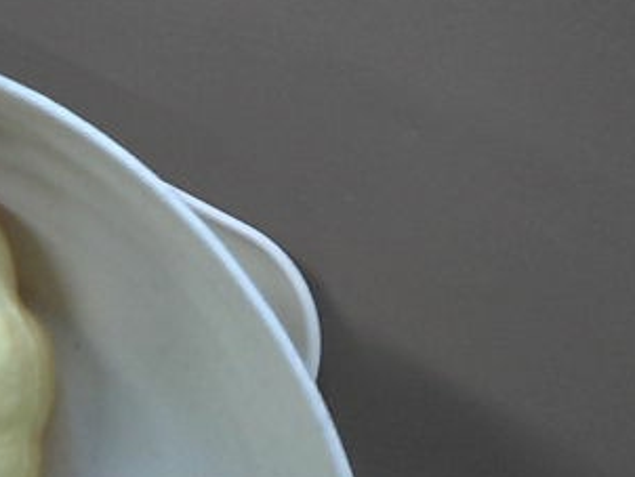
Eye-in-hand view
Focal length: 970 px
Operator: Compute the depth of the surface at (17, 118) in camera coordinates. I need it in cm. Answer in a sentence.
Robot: From the lens, the surface at (17, 118) is about 17.9 cm away.
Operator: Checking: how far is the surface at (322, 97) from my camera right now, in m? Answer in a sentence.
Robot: The surface at (322, 97) appears at a camera distance of 0.267 m.
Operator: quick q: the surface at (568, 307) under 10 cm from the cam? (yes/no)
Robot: no
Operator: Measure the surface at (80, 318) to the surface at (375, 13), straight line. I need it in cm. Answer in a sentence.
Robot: Between the surface at (80, 318) and the surface at (375, 13), the distance is 12.0 cm.
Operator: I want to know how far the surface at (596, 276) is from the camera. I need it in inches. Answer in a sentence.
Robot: The depth of the surface at (596, 276) is 10.0 in.
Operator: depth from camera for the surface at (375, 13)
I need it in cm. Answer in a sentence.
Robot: Along the camera's viewing axis, the surface at (375, 13) is 26.1 cm out.
